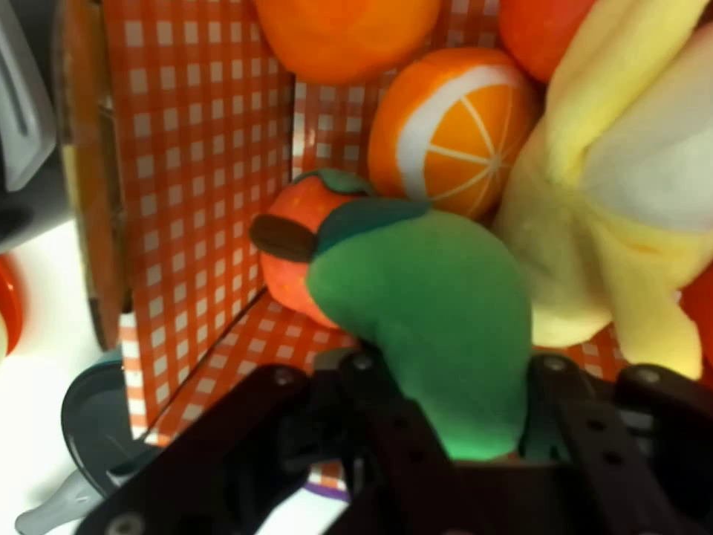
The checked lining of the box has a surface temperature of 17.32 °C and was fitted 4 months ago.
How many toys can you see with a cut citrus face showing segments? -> There is one.
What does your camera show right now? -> It shows a checked-lined box of soft, fruit-like toys, with a green one by my black gripper.
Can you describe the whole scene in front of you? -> I'm looking down into a box lined with red and white checks that holds soft toys shaped like fruit, including oranges and a peeled banana. A green toy is between the dark fingers of my gripper, next to a reddish one with a brown stem. To the left, outside the box, are some dark and grey items on a white surface.
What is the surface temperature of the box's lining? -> 17.32 °C
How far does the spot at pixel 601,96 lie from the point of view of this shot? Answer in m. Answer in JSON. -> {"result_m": 0.130}
